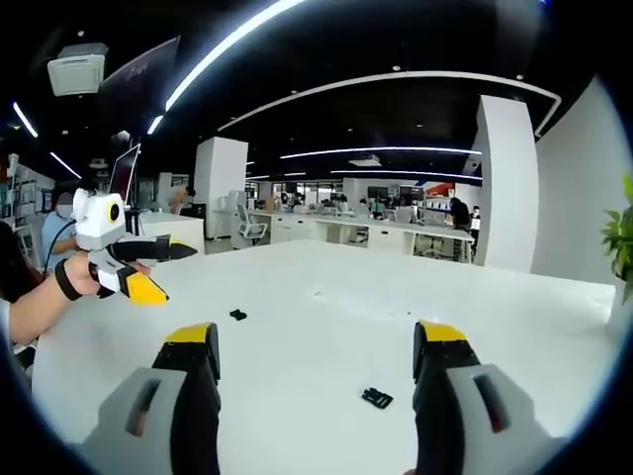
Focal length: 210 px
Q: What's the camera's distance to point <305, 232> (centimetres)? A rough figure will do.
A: 297 centimetres from the camera.
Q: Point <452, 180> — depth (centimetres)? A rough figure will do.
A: Approximately 430 centimetres.
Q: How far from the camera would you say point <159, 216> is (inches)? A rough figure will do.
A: Estimated at 86 inches.
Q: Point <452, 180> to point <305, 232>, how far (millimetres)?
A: The distance is about 4069 millimetres.
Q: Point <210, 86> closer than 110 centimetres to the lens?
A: No.
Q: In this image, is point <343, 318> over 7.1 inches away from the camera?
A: Yes.
